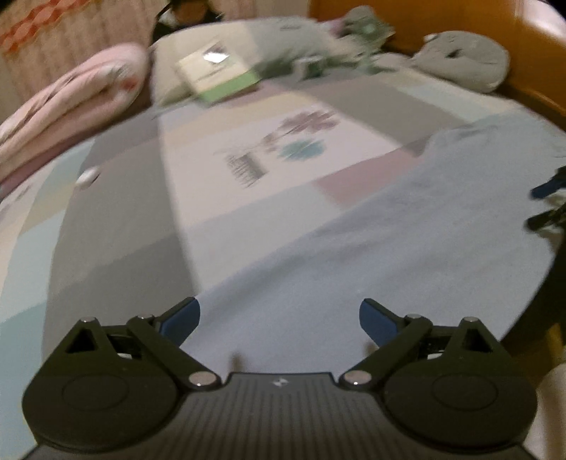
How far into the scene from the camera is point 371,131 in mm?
420

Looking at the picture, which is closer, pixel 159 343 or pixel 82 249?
pixel 159 343

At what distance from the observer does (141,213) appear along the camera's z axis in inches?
13.54

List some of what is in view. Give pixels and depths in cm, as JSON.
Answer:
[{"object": "folded pink blanket", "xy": [81, 95], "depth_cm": 58.8}, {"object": "light blue garment", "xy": [389, 241], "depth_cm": 24.8}, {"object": "patchwork bedspread", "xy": [117, 219], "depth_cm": 34.4}]

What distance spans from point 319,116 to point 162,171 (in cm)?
31.6

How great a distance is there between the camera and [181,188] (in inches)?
14.50

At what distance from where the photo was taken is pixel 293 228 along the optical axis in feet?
0.935

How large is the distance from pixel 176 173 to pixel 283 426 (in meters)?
0.422

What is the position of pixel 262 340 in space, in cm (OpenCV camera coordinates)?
(-1.4, 8.1, 20.1)

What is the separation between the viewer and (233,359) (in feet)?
0.630

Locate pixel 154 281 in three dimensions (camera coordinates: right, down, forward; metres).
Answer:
(-0.136, 0.045, 0.260)

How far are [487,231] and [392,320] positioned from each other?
0.234 m

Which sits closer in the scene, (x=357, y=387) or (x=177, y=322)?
(x=357, y=387)

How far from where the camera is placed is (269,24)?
0.685 meters

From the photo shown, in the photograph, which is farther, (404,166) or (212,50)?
(212,50)

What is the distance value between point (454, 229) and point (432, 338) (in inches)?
8.61

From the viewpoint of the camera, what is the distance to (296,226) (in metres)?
0.287

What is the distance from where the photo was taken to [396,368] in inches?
2.51
